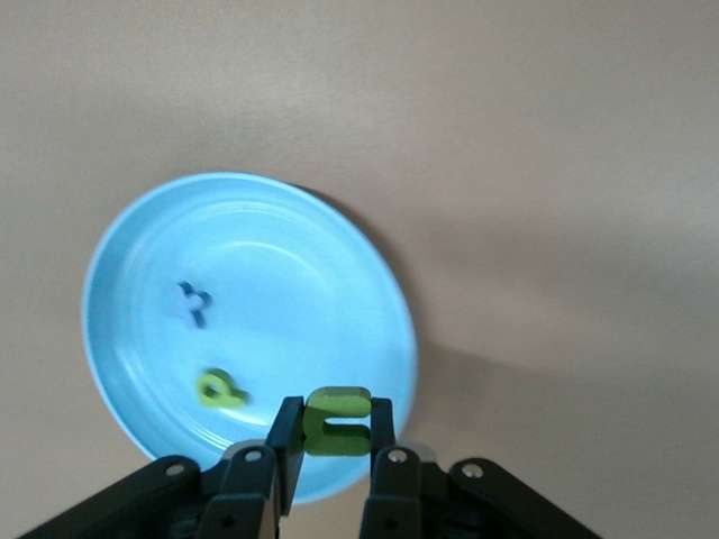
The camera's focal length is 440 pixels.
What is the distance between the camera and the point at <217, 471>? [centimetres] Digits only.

11.9

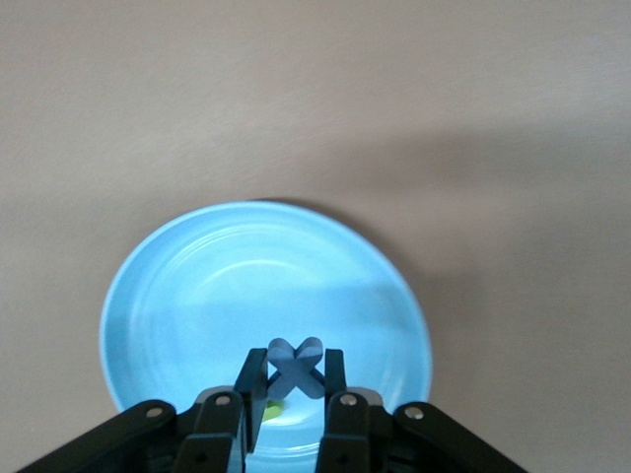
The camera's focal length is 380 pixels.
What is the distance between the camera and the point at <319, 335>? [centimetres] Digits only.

24.3

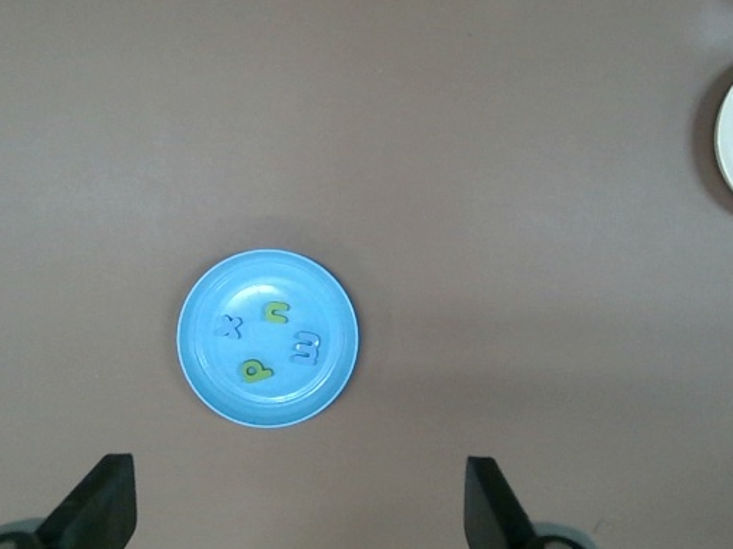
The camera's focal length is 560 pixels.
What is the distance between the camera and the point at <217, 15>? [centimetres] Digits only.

61.5

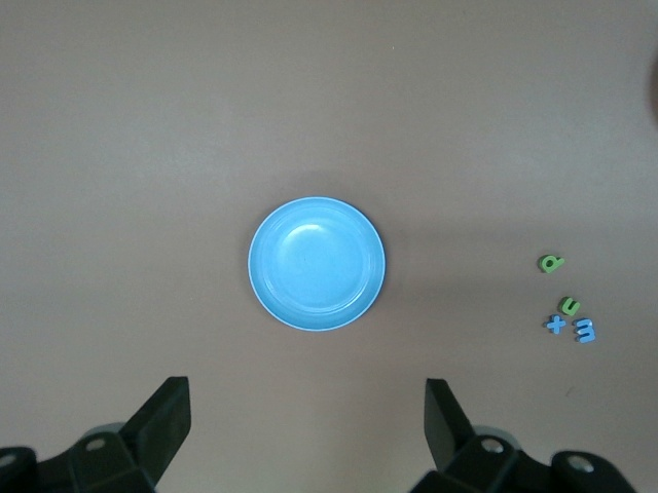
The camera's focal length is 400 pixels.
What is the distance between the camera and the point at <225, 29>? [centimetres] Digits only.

55.8

